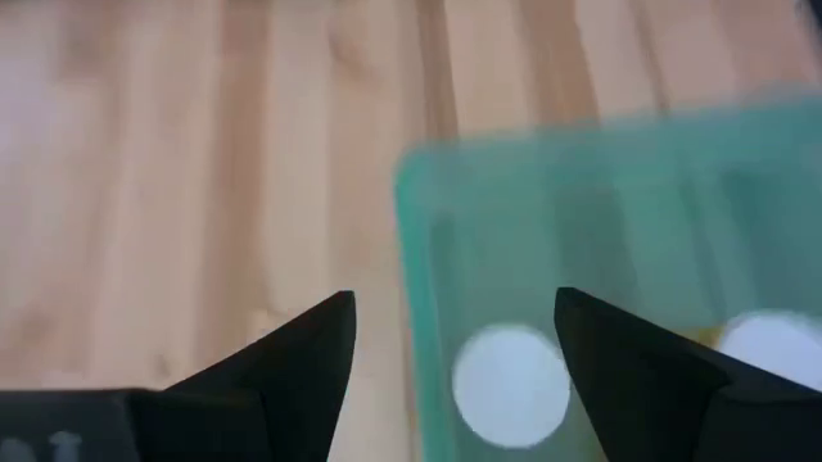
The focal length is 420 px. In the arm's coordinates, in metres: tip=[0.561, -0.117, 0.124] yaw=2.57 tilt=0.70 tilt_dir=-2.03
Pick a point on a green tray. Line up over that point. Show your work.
Green tray: pixel (651, 212)
Spot straight below the gripper: (456, 346)
Gap right in the picture ≈ 0.114 m
Gap up in the picture ≈ 0.073 m
Picture right, in the arm's axes = (cos(yaw), sin(yaw)) = (cos(2.57), sin(2.57)) = (-0.841, 0.541)
Picture up, in the arm's axes = (-sin(yaw), cos(yaw)) = (-0.541, -0.841)
Move = gap right × picture right + gap up × picture up = 0.114 × (-0.841, 0.541) + 0.073 × (-0.541, -0.841) = (-0.135, 0.000) m
Goal = tip + move = (0.561, -0.117) + (-0.135, 0.000) = (0.426, -0.117) m
Length of the move = √((-0.135)² + 0.000²) = 0.135 m
Lined up to begin with (within 0.02 m)? 0.135 ≥ 0.02, so no
